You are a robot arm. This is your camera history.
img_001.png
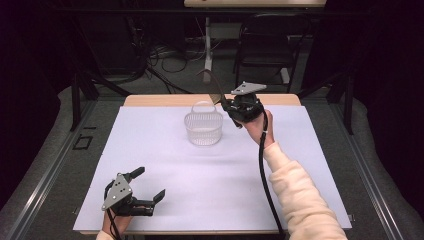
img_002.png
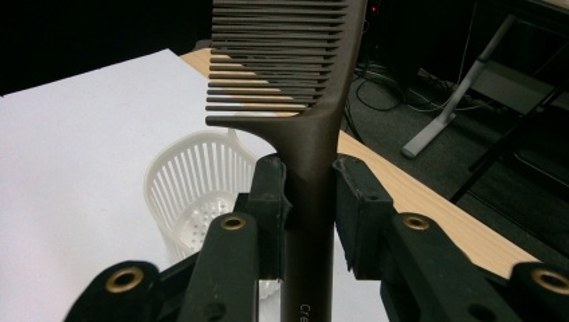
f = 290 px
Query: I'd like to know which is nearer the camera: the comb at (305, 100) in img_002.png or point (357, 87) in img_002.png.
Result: the comb at (305, 100) in img_002.png
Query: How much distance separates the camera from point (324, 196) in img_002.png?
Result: 9.4 centimetres
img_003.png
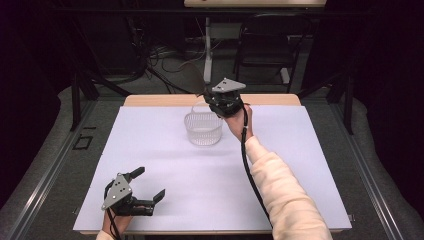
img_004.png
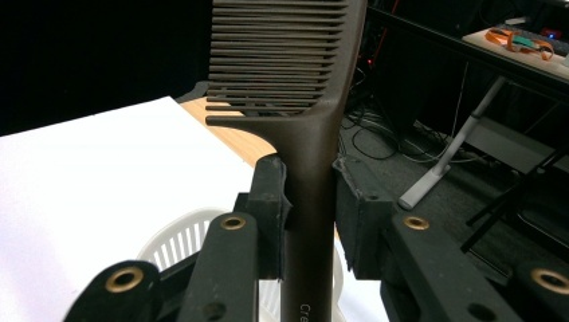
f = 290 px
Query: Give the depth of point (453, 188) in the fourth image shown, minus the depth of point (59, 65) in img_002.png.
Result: 78.4 centimetres
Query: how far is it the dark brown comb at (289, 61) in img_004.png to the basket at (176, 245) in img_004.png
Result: 17.0 centimetres
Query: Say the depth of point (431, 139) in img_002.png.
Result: 146.5 centimetres
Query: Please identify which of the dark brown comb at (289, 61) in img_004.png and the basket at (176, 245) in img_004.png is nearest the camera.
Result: the dark brown comb
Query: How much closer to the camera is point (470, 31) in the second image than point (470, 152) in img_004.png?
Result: 22.2 centimetres
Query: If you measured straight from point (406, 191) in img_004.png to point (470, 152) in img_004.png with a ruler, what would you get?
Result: 51.6 centimetres
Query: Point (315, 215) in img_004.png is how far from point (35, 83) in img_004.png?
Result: 84.2 centimetres
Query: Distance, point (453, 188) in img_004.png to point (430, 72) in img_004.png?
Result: 60.5 centimetres
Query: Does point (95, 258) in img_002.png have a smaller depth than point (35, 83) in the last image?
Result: yep
